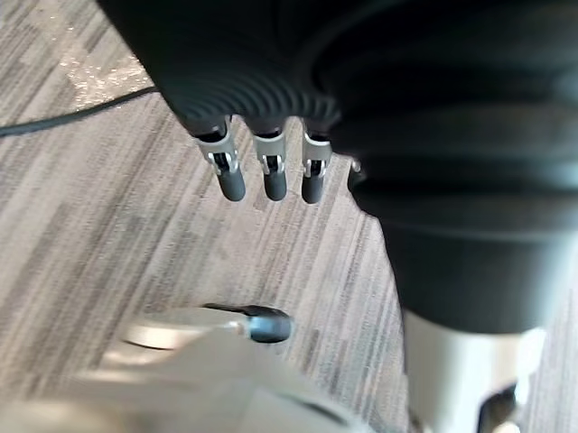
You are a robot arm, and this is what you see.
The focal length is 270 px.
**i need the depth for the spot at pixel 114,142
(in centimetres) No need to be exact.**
about 54 cm

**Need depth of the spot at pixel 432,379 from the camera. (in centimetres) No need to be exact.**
about 7 cm

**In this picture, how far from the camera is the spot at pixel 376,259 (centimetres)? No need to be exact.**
about 64 cm

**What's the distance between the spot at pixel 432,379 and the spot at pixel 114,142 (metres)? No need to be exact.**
about 0.64 m

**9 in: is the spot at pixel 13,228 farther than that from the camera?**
yes

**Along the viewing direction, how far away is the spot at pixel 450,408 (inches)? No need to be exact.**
about 3 in

